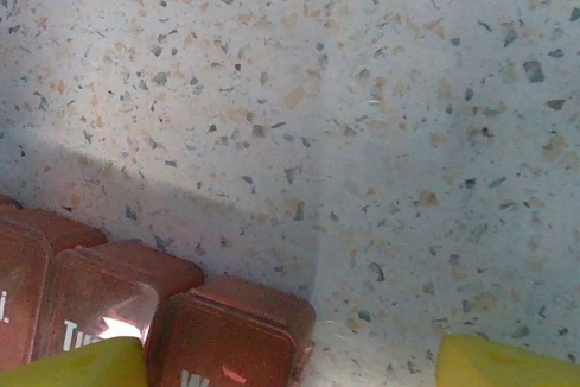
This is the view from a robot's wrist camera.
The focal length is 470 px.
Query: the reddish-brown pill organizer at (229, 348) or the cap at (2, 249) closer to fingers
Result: reddish-brown pill organizer
